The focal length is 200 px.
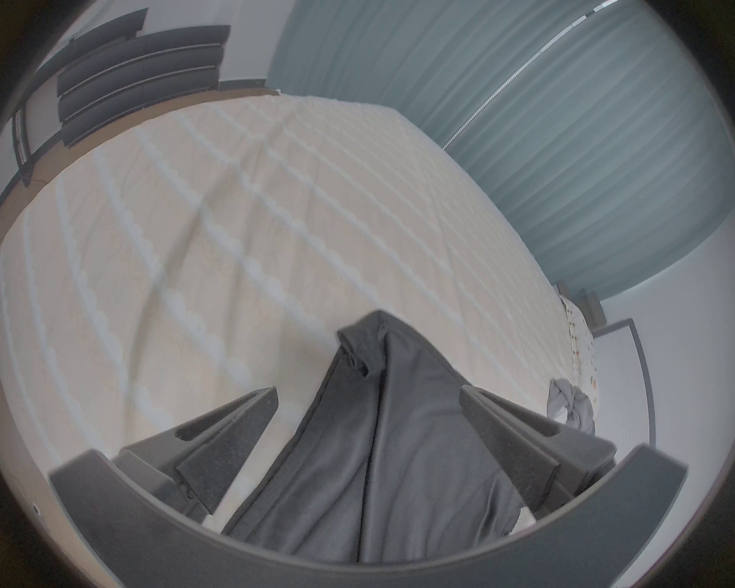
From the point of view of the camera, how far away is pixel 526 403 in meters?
0.323

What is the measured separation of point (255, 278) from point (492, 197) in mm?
1425

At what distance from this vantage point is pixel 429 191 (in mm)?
450

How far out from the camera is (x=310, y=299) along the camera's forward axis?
194 mm

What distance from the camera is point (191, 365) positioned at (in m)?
0.120

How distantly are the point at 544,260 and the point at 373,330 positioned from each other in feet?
5.279

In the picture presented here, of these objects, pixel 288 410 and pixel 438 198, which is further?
pixel 438 198

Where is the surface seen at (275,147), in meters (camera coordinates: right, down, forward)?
(-0.146, -0.232, 0.255)

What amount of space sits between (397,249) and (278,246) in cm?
16.8

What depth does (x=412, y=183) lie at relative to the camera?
1.376 feet

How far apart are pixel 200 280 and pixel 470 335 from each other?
0.363 m

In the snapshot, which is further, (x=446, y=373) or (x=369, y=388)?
(x=446, y=373)

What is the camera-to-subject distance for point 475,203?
63.7cm

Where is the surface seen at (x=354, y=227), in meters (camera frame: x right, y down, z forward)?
(-0.016, -0.090, 0.264)

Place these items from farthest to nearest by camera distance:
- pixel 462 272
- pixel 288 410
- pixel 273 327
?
1. pixel 462 272
2. pixel 273 327
3. pixel 288 410

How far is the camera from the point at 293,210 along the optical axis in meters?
0.226

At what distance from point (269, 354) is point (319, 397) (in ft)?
0.185

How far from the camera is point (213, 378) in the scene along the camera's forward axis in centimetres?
12.6

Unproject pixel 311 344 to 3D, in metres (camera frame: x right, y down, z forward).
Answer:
(-0.051, 0.047, 0.177)

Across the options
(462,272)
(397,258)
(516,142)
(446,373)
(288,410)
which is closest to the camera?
(288,410)

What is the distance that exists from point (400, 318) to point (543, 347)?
23.09 inches

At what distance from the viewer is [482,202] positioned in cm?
70.5

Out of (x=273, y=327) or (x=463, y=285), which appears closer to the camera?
(x=273, y=327)
